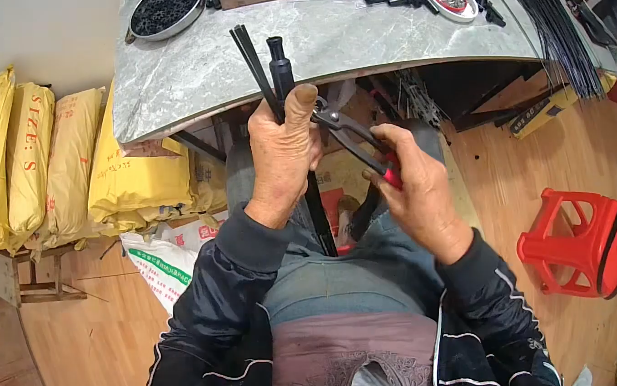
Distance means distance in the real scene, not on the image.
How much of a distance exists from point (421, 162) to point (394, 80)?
1024 mm

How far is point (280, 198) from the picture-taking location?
0.835 ft

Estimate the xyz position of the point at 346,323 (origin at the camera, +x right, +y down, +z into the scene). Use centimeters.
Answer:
(4.2, 13.1, 26.2)

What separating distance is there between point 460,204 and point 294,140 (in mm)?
1080

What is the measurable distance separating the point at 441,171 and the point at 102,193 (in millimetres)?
1007

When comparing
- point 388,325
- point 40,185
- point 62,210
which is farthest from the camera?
point 62,210

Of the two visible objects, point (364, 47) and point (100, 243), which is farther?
point (100, 243)

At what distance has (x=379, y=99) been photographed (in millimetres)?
1128

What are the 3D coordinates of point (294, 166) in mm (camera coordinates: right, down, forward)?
(-12, -23, 246)

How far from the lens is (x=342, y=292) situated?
0.340 m

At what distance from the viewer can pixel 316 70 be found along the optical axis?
337mm

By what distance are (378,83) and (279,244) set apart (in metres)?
1.064

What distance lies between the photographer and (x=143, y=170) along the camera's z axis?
31.09 inches

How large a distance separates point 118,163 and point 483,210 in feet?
4.876

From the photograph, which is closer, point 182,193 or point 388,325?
point 388,325

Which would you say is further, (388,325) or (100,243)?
(100,243)

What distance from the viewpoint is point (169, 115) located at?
0.345m

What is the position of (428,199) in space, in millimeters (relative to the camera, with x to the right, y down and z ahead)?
(114, 4, 248)

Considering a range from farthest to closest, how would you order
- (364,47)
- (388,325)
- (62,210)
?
(62,210) → (364,47) → (388,325)

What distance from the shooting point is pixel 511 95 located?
3.300 ft

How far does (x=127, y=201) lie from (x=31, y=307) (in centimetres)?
196.5

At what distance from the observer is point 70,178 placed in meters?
0.746

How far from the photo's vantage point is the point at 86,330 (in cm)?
116.7
